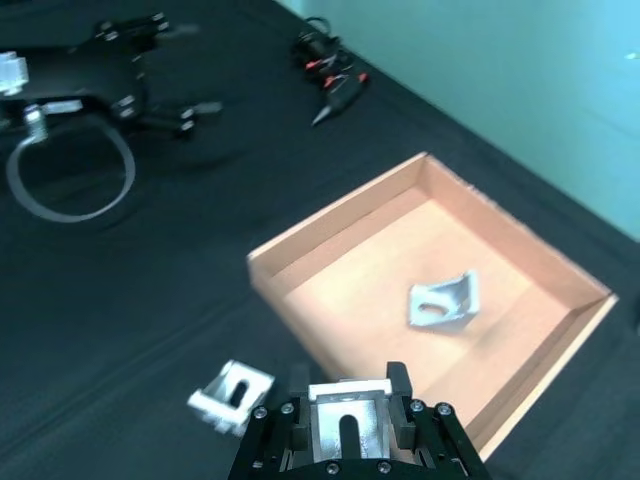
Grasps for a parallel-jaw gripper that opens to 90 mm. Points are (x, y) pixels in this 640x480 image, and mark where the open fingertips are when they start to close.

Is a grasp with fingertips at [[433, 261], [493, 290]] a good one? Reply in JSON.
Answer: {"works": false, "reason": "slips"}

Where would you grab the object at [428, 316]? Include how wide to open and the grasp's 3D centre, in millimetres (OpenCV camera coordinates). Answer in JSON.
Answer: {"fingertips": [[443, 279], [455, 339]], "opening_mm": 51, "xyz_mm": [102, 53, 308]}

